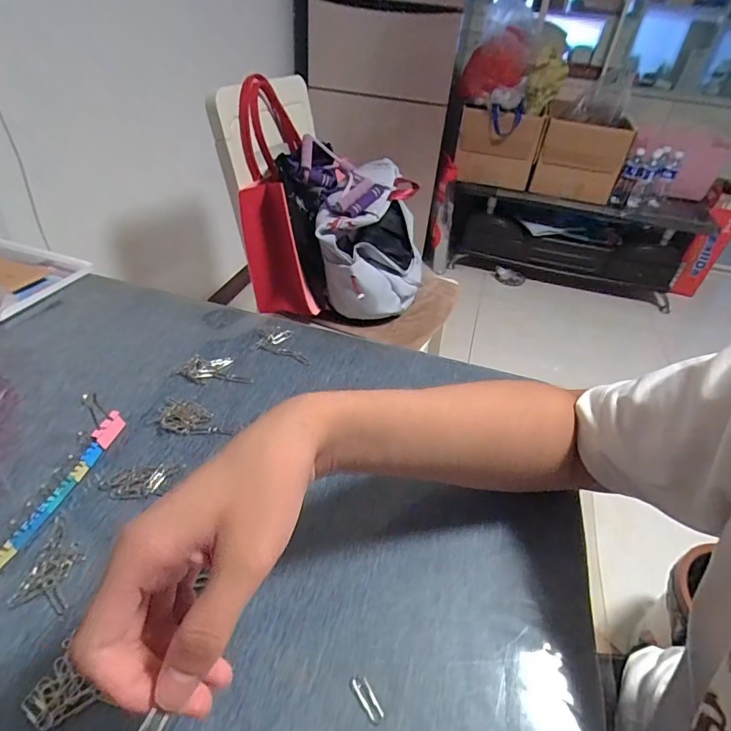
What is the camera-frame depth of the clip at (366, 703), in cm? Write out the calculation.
Edges: (353, 676), (379, 724)
True size parallel to the image plane ≈ 3.3 cm
Size in the image = √((379 − 353)² + (724 − 676)²) = 55 px
Focal length ≈ 460 px
Depth = focal length × true size ÷ size in the image = 460 × 3.3 ÷ 55 = 27.6 cm
